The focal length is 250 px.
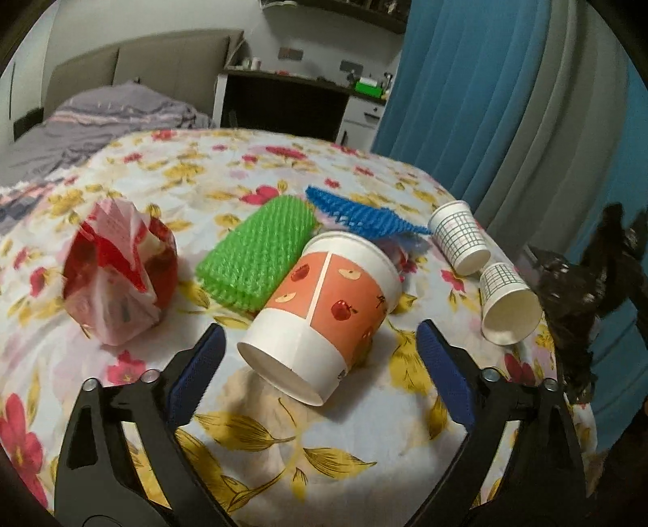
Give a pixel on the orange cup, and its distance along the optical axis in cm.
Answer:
(324,312), 11.0 cm

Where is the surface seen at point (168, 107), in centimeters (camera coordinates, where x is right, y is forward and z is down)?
(-87.6, 100.6, -86.4)

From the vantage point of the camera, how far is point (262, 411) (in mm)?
117

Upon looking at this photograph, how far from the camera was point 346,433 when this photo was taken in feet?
0.39

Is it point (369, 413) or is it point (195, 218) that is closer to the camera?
point (369, 413)

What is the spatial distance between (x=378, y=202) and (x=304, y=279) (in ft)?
0.91

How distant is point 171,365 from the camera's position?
0.07 metres

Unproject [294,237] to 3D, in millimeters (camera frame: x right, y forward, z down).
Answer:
(-22, 197, -17)

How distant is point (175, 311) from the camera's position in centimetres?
14.8

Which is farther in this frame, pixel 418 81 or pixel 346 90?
pixel 346 90

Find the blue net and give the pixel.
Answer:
(361, 215)

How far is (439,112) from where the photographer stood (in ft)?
2.48

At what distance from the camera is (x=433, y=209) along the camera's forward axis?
0.42 metres

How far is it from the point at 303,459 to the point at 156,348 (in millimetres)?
110

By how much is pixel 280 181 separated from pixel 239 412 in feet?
0.97

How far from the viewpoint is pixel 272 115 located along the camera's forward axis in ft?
4.50

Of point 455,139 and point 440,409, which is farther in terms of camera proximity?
point 455,139

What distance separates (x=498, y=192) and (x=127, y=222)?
2.410ft

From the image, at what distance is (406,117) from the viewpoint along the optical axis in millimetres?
983
